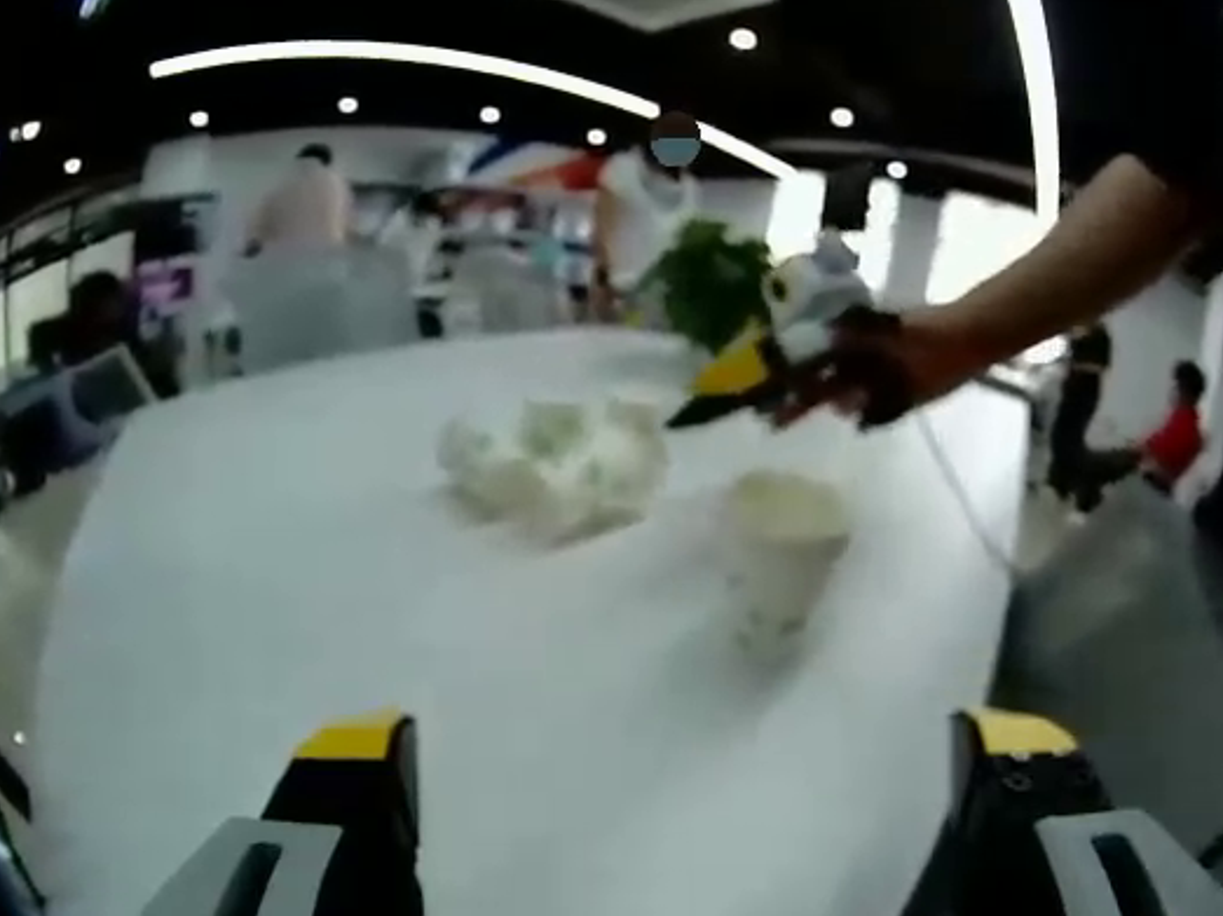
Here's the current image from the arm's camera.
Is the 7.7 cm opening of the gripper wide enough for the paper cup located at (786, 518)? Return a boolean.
true

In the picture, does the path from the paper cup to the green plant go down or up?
up

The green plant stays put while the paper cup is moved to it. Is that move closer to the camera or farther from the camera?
farther

